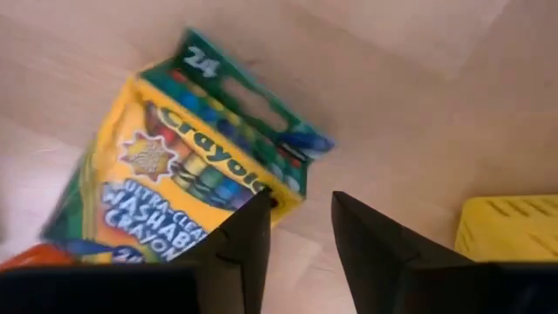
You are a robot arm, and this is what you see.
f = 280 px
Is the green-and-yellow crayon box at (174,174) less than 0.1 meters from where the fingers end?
yep

